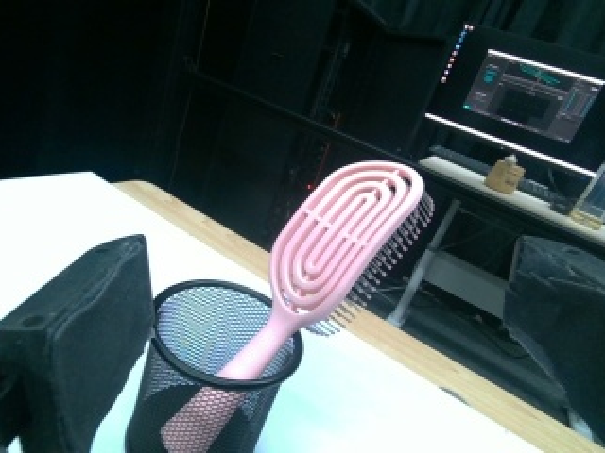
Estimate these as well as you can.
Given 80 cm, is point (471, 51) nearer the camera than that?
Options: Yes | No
No
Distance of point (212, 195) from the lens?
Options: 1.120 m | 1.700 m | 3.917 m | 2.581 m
1.700 m
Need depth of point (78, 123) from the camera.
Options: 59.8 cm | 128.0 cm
128.0 cm
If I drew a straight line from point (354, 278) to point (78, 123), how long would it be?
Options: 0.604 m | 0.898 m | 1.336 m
1.336 m
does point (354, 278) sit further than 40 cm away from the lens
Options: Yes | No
No
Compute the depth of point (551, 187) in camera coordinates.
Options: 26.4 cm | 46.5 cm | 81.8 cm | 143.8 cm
143.8 cm
